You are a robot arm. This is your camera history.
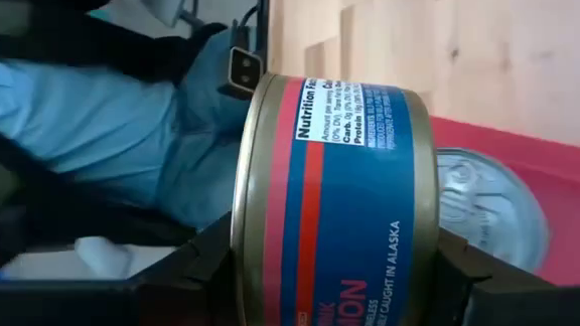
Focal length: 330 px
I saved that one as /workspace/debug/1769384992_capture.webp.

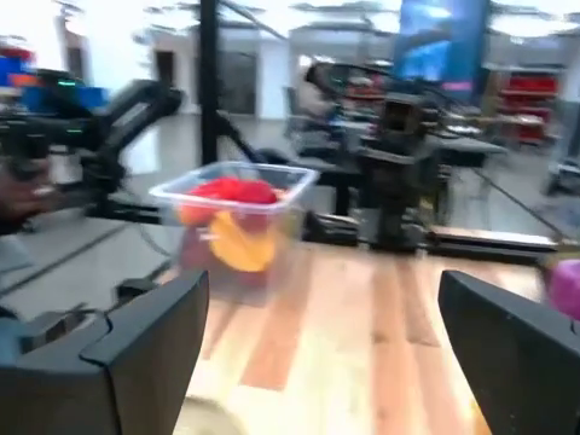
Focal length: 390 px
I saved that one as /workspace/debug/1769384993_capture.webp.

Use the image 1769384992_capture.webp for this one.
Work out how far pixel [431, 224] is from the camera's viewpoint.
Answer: Its depth is about 7.3 cm.
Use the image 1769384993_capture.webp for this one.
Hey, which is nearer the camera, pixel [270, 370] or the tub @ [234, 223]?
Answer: I'd say pixel [270, 370].
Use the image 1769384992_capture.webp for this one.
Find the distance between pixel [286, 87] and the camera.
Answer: The camera is 8.8 cm from pixel [286, 87].
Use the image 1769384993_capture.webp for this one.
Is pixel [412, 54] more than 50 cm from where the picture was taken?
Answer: Yes
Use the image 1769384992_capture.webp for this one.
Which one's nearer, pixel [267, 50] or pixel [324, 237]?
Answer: The nearer one is pixel [324, 237].
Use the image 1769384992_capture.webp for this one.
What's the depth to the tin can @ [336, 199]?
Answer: Close to 7.2 cm.
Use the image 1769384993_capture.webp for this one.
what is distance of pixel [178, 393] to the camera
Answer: It's 8.6 cm away.
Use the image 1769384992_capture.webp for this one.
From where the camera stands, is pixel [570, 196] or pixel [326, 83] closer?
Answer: It looks like pixel [326, 83] is nearer.
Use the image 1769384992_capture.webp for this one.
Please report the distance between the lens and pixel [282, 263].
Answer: The depth is 7.2 cm.
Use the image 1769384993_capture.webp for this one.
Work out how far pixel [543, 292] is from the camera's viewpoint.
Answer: 61.4 cm, roughly.
